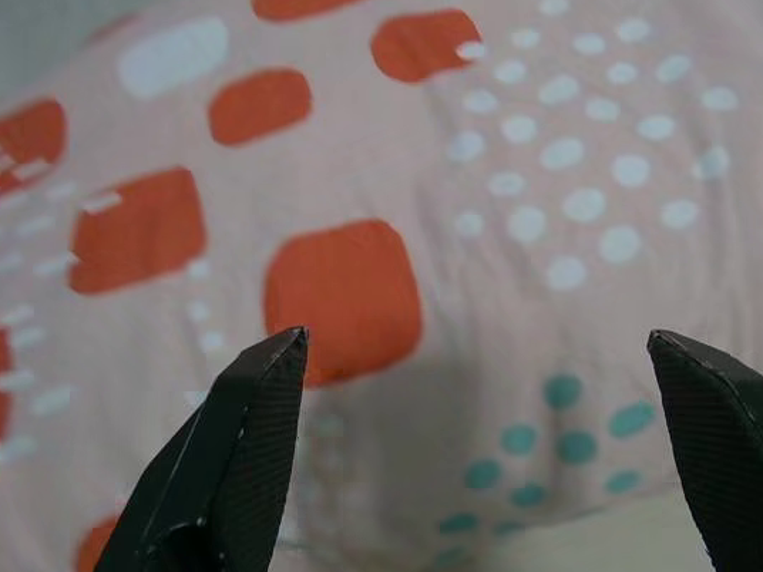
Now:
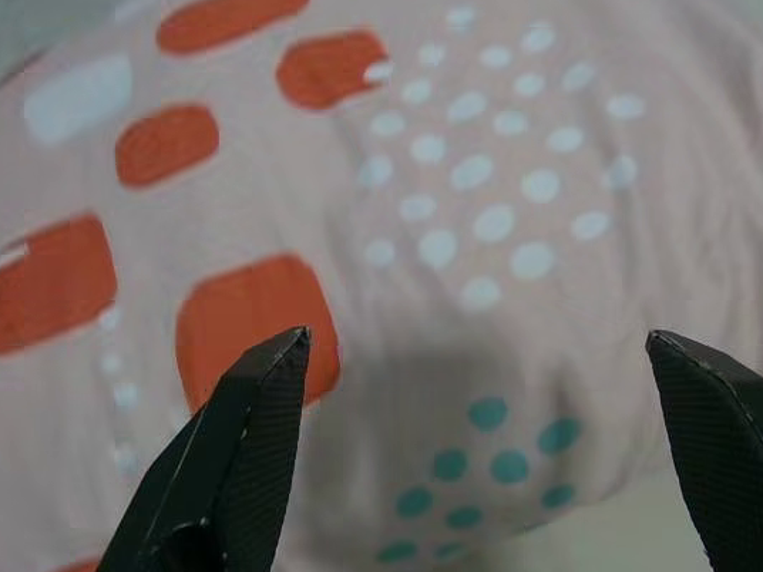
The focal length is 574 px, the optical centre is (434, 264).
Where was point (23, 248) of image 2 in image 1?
[116, 195]
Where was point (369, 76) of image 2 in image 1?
[462, 54]
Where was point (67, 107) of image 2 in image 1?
[162, 66]
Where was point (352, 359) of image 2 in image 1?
[434, 326]
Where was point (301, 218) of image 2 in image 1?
[391, 185]
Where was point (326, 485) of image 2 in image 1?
[398, 450]
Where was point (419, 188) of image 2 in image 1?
[509, 165]
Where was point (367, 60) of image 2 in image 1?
[461, 39]
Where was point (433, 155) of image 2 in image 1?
[524, 134]
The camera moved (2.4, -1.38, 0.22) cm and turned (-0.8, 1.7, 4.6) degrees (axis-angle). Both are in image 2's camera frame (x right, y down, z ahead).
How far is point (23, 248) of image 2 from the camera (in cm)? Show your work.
Match in image 1: (116, 195)
Lens distortion: small
With the camera's turn undone = (116, 195) rotated by (0.8, -1.7, -4.6) degrees = (88, 213)
Disparity in x = 88 - 23 = 65 px
Pixels from centre = 88 - 434 = -346 px
Depth = (focal length * move right - pixels from centre * move ahead) / disparity = (574 * 2.4 - (-346) * 0.22) / 65 = (1377.6 - (-76.12)) / 65 = 1453.72 / 65 = 22.4 cm
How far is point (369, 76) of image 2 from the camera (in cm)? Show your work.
Match in image 1: (462, 54)
Lens distortion: small
With the camera's turn undone = (462, 54) rotated by (0.8, -1.7, -4.6) degrees = (428, 44)
Disparity in x = 428 - 369 = 59 px
Pixels from centre = 428 - 434 = -6 px
Depth = (focal length * move right - pixels from centre * move ahead) / disparity = (574 * 2.4 - (-6) * 0.22) / 59 = (1377.6 - (-1.32)) / 59 = 1378.92 / 59 = 23.4 cm
